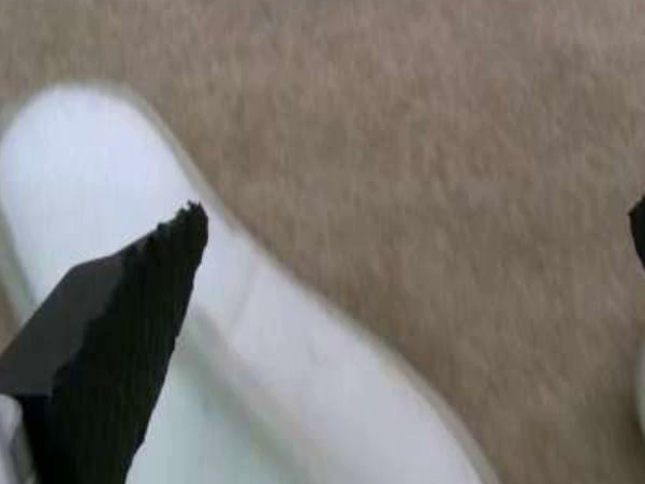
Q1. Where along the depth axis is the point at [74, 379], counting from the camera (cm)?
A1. 7.8

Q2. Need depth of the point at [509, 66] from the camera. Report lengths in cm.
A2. 38.3

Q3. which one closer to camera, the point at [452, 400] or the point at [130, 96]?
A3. point at [452, 400]

